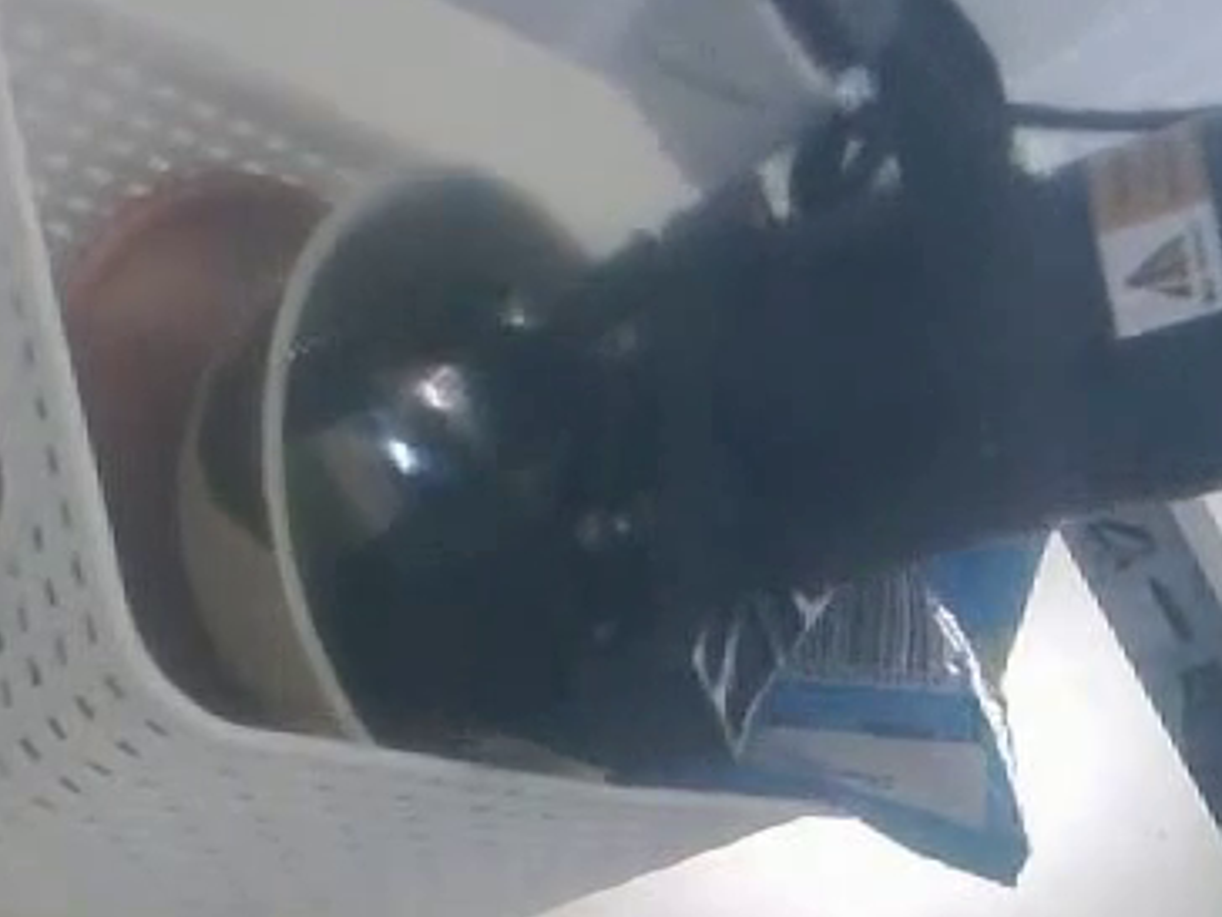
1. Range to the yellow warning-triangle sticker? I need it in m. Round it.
About 0.22 meters
